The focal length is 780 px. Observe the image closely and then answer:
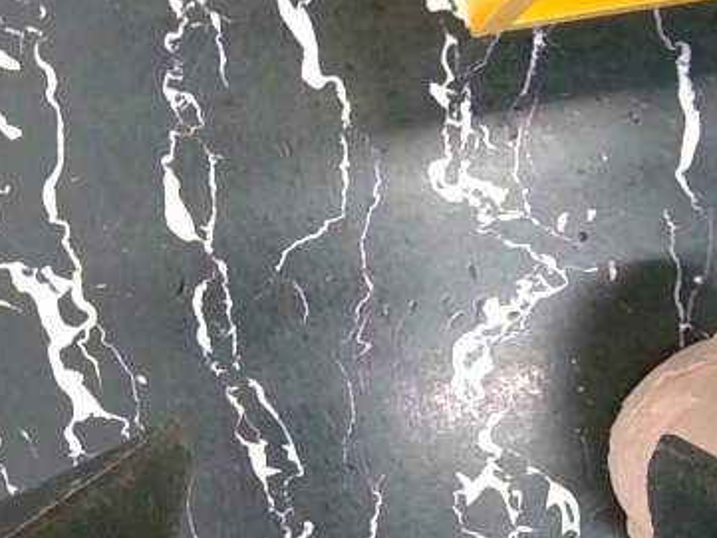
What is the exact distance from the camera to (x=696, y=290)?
1.008 feet

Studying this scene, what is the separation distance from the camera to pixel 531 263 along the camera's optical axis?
303 mm

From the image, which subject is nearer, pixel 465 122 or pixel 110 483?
pixel 110 483

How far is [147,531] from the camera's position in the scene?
13.0 cm

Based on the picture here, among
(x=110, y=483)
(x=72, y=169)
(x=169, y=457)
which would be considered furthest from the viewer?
(x=72, y=169)

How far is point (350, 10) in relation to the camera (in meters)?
0.292

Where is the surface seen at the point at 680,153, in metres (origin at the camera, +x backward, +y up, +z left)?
(-0.302, 0.045, -0.127)

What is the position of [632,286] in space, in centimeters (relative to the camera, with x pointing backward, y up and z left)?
(-30.6, -0.7, -11.0)

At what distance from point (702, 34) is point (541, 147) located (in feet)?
0.250

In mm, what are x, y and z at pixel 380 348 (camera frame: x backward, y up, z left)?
(-303, -31, -9)

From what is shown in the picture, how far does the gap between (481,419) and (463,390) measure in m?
0.015

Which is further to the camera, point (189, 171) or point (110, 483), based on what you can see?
point (189, 171)

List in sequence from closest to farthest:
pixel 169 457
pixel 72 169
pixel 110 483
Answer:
1. pixel 110 483
2. pixel 169 457
3. pixel 72 169

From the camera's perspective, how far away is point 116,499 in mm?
118

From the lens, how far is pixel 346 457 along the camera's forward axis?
30.6 centimetres

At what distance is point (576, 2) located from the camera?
0.933 ft

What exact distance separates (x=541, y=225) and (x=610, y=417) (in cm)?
8.5

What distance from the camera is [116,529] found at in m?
0.117

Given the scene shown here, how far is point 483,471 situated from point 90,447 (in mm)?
154

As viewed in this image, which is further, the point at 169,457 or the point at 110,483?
the point at 169,457

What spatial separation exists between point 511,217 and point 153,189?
133 mm

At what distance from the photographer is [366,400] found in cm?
30.4

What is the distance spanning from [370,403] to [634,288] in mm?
115
